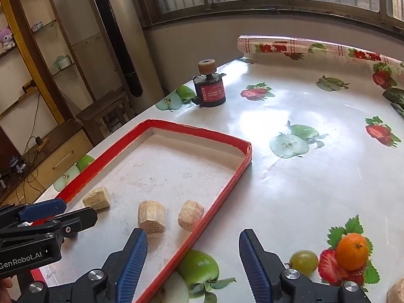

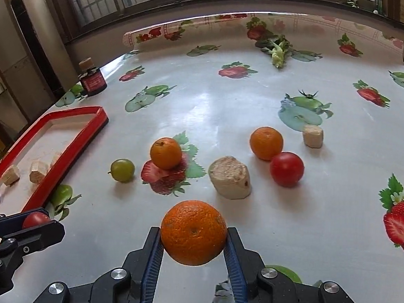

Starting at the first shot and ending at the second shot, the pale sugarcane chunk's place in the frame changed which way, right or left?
Right
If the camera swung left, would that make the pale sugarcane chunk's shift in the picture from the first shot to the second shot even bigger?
Yes
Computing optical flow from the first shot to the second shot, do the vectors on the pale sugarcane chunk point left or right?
Right
